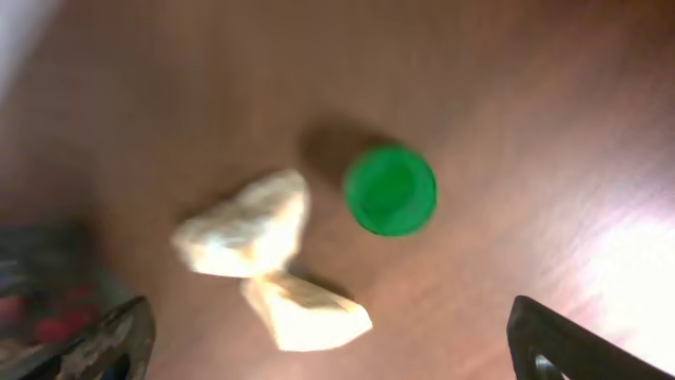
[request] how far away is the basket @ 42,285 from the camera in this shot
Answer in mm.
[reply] approx. 350 millimetres
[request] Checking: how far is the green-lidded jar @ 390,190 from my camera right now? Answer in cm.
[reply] approx. 24.9 centimetres
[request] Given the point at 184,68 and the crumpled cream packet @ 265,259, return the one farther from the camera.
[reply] the point at 184,68
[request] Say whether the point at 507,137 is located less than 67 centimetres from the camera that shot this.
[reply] yes
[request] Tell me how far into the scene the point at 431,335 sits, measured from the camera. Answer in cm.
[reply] approx. 34.0 centimetres
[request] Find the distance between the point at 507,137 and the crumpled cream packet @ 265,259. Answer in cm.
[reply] approx. 24.0 centimetres
